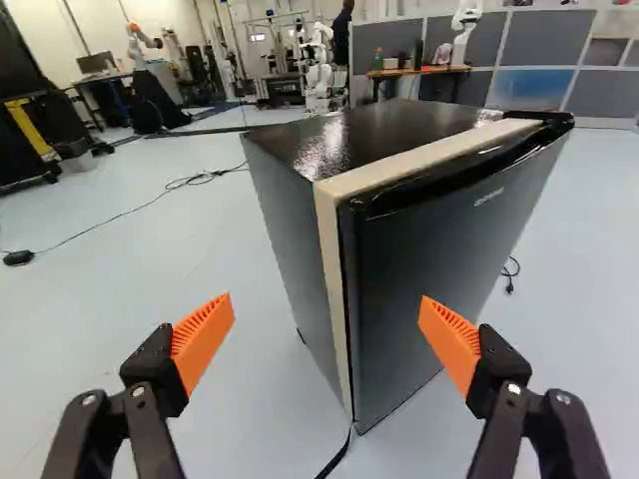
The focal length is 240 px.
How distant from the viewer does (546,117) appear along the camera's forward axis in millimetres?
404

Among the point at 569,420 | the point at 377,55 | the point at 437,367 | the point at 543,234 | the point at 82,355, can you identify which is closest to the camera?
the point at 569,420

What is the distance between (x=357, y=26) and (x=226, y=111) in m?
4.015

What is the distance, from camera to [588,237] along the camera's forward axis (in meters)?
1.347

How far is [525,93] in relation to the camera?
2.777m

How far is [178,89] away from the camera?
5.472 m

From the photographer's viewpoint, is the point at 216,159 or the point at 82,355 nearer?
the point at 82,355

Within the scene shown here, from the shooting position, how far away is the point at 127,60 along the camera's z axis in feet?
14.803

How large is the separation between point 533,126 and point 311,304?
1.762 feet

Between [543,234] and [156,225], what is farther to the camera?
[156,225]

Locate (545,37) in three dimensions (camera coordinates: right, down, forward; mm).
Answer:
(2327, -2319, 2427)

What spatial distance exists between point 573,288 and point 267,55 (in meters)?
7.226

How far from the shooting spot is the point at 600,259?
1.205 meters

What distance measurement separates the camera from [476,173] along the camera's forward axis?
12.39 inches

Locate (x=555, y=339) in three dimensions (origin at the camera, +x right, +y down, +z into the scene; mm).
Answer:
(877, 344, 906)

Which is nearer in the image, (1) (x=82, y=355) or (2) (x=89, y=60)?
(1) (x=82, y=355)

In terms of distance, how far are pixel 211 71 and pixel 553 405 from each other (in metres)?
8.085

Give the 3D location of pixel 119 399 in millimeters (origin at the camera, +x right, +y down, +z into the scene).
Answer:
(-93, 65, 101)

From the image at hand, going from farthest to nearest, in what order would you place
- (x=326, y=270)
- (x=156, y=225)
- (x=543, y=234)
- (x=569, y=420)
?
1. (x=156, y=225)
2. (x=543, y=234)
3. (x=326, y=270)
4. (x=569, y=420)

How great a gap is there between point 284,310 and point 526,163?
99.3 cm

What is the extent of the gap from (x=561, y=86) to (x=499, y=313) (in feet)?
11.059

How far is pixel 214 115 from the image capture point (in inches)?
204.32

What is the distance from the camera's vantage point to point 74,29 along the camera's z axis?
147.61 inches
